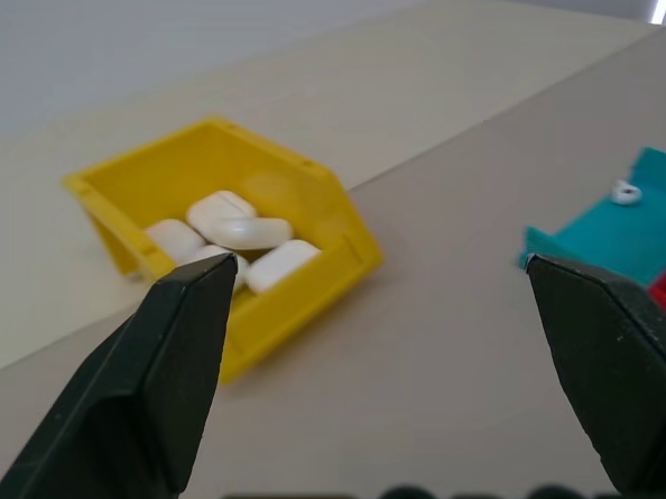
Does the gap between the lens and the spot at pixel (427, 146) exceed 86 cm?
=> No.
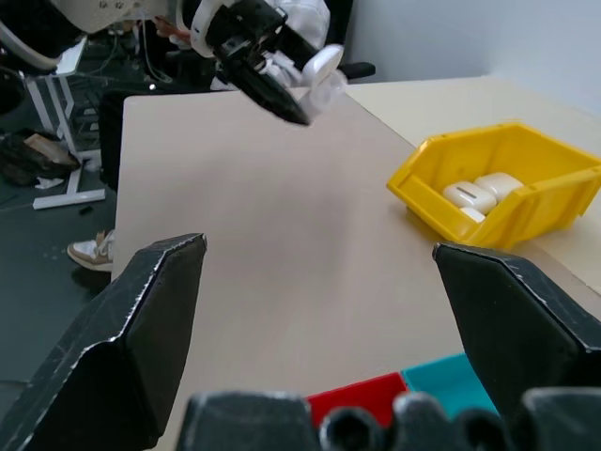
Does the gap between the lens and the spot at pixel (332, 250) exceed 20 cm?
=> Yes.
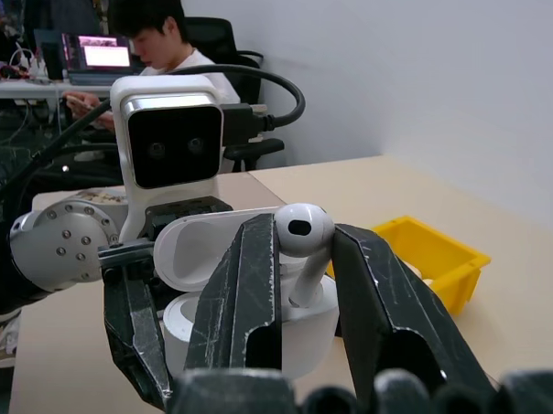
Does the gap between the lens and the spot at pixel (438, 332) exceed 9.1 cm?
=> No.
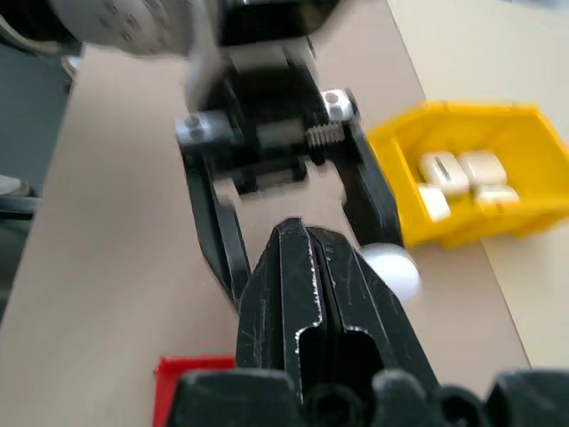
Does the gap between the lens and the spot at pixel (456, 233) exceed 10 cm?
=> Yes.
